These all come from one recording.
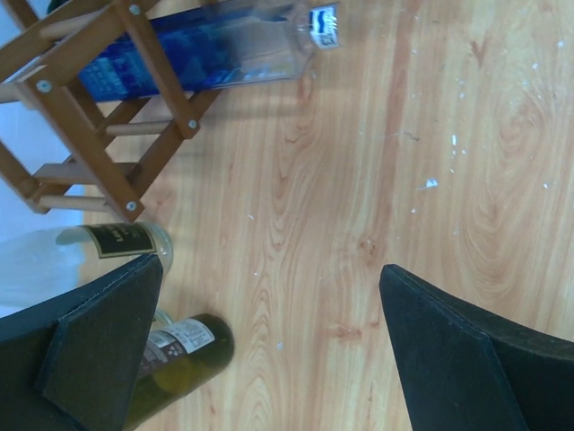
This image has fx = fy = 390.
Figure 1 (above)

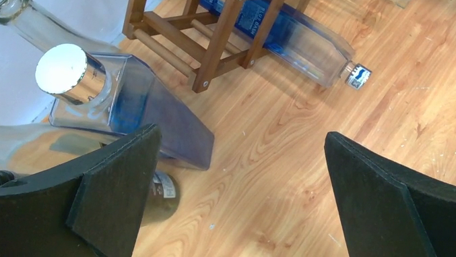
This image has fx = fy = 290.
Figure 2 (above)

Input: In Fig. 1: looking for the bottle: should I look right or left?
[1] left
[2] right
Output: 1
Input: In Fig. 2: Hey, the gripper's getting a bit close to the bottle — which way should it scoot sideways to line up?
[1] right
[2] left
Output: 2
